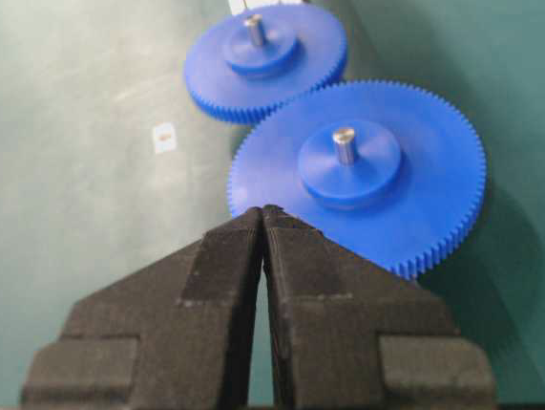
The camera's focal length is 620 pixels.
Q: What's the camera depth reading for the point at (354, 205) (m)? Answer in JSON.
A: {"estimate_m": 0.337}
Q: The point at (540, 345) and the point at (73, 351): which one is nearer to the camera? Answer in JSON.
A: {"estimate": "point at (73, 351)"}
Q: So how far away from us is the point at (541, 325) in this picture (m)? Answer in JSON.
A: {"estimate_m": 0.329}
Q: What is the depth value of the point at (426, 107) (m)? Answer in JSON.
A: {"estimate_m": 0.371}
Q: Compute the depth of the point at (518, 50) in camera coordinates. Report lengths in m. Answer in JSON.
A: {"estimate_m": 0.456}
